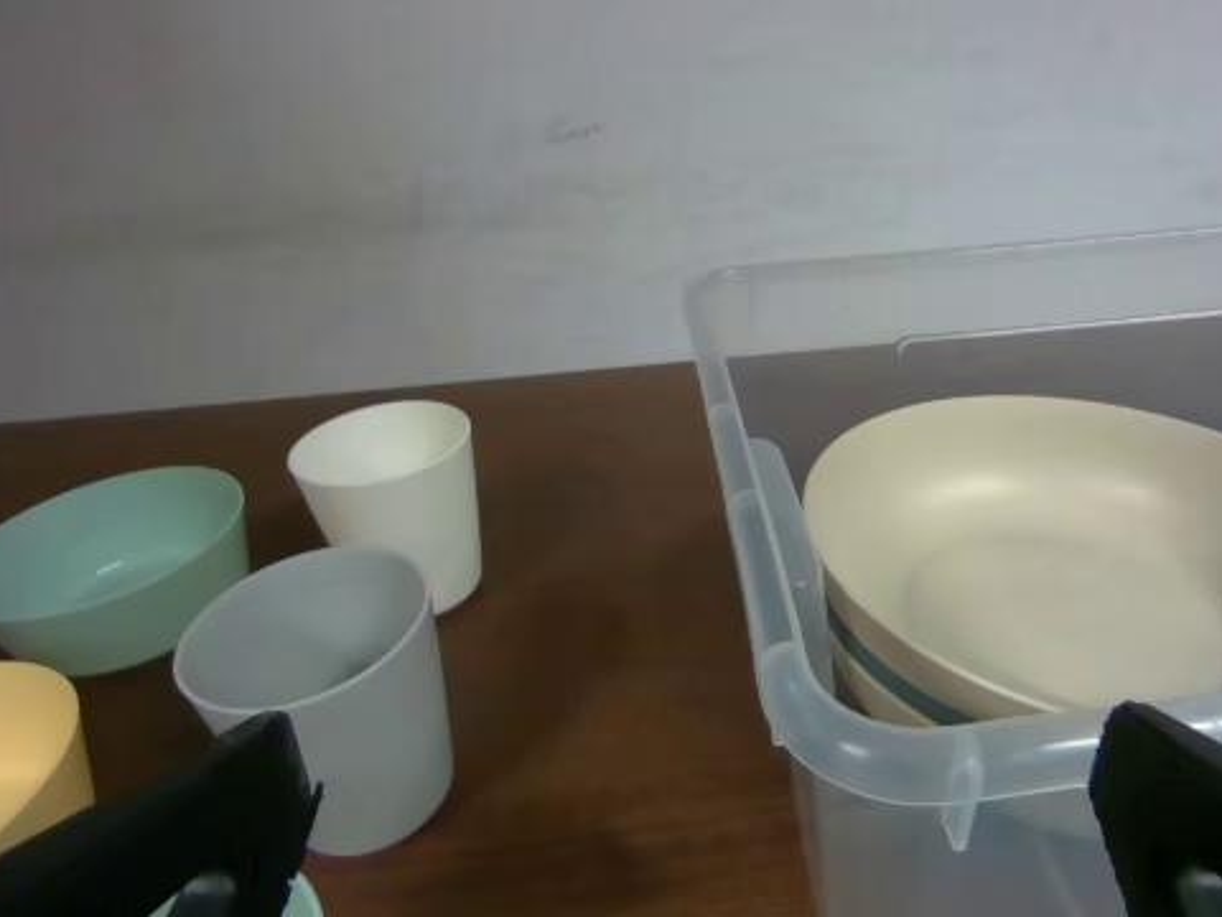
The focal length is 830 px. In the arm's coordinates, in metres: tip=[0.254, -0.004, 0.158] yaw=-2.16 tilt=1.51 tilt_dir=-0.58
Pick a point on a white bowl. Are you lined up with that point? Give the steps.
White bowl: pixel (1090, 559)
Spot straight below the gripper: below the image
Gap right in the image ≈ 0.153 m
Gap up in the image ≈ 0.218 m
Image right, in the arm's axes = (cos(yaw), sin(yaw)) = (cos(-2.16), sin(-2.16)) = (-0.556, -0.831)
Image up, in the arm's axes = (-sin(yaw), cos(yaw)) = (0.831, -0.556)
Move = gap right × image right + gap up × image up = 0.153 × (-0.556, -0.831) + 0.218 × (0.831, -0.556) = (0.096, -0.248) m
Target = tip + move = (0.254, -0.004) + (0.096, -0.248) = (0.350, -0.252) m
Distance to move = √(0.096² + (-0.248)²) = 0.266 m
Lined up (within 0.02 m)? 0.266 ≥ 0.02, so no
